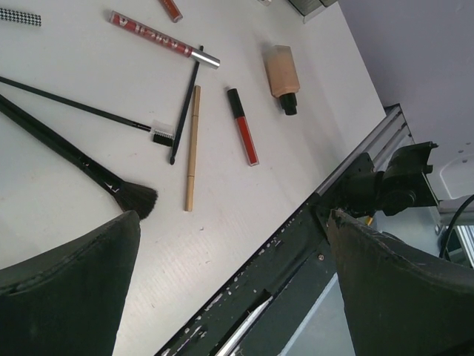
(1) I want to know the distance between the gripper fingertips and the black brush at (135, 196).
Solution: approx. 19.1 centimetres
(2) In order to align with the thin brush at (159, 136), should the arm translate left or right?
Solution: left
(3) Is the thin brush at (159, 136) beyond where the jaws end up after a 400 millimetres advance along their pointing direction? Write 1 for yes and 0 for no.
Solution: 0
